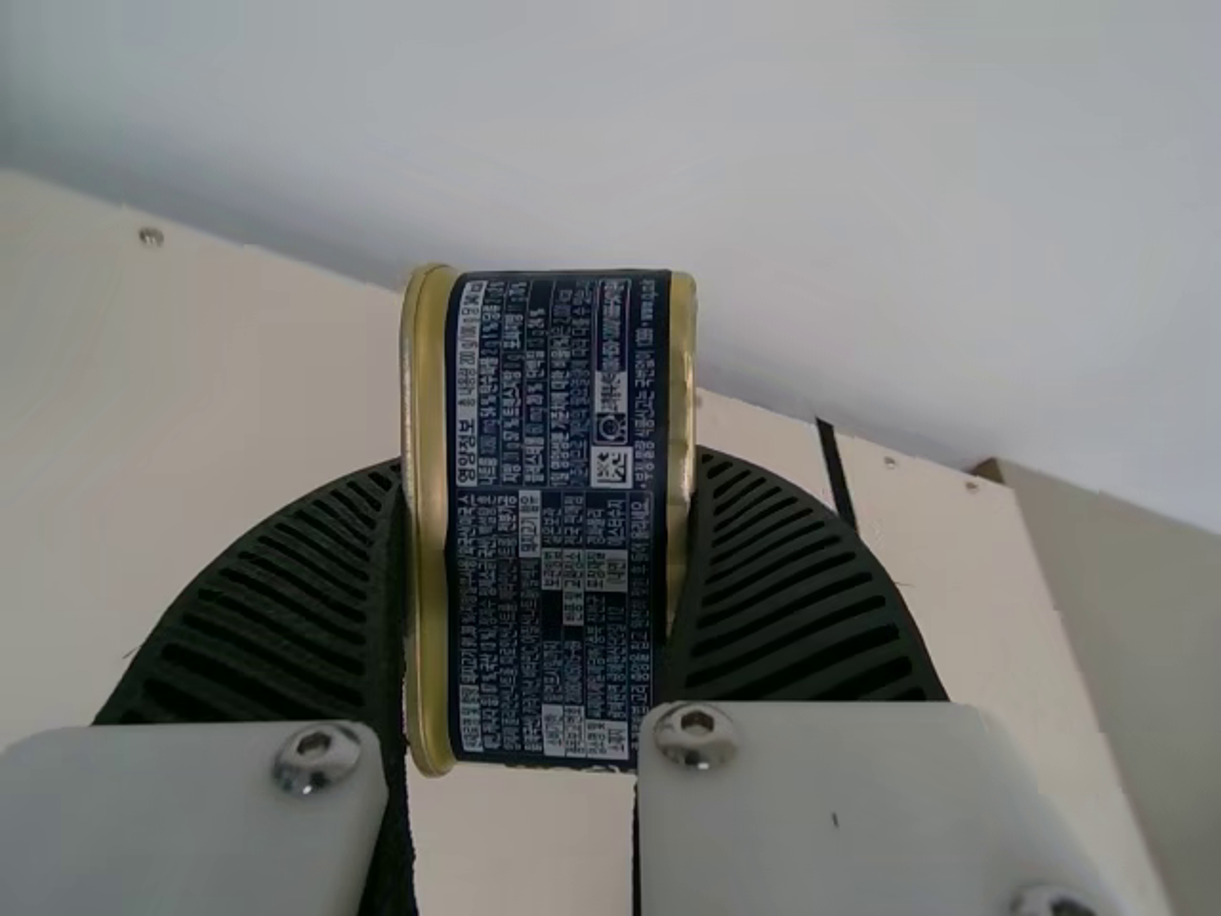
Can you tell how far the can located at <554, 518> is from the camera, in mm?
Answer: 114
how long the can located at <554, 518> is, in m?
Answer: 0.078
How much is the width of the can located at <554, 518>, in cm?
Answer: 4.3
